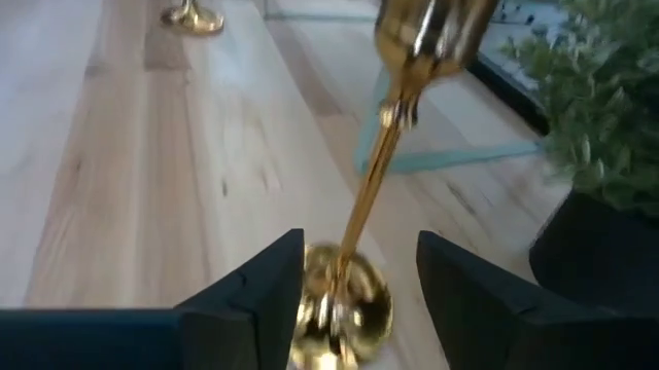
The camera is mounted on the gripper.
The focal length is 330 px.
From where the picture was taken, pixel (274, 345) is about 0.07 m away.
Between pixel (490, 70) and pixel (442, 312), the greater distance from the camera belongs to pixel (490, 70).
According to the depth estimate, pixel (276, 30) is 0.40 m from the camera.
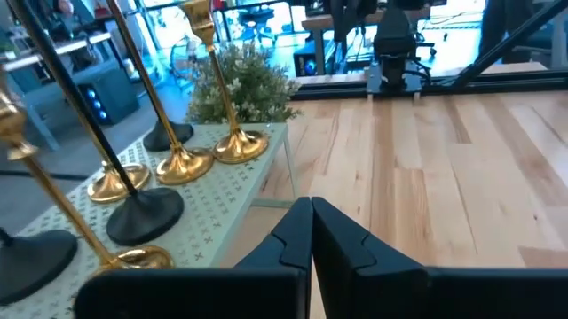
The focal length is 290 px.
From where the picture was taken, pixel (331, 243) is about 0.07 m away.
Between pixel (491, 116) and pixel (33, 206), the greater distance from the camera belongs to pixel (33, 206).
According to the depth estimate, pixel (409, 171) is 0.49 m from the camera.
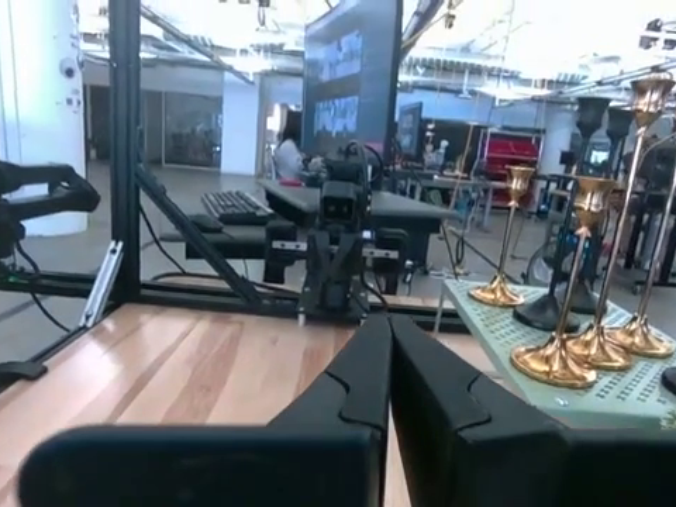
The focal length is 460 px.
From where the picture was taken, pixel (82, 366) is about 0.57 m away.
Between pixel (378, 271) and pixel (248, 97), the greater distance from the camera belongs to pixel (248, 97).
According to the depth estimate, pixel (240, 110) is 4.72 m from the camera.
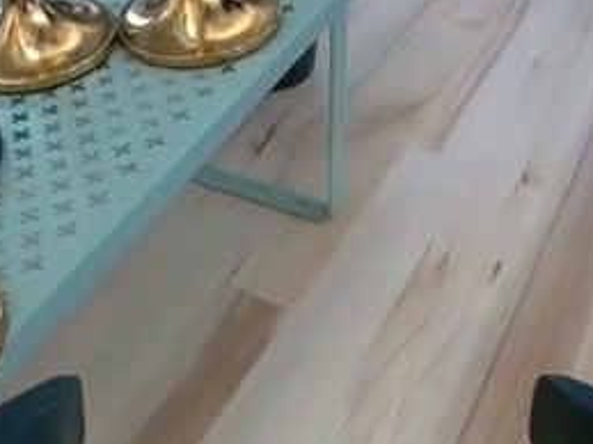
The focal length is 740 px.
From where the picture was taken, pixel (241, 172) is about 0.48 m away.
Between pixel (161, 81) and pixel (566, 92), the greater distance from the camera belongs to pixel (566, 92).
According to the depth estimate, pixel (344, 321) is 0.38 m from the camera.
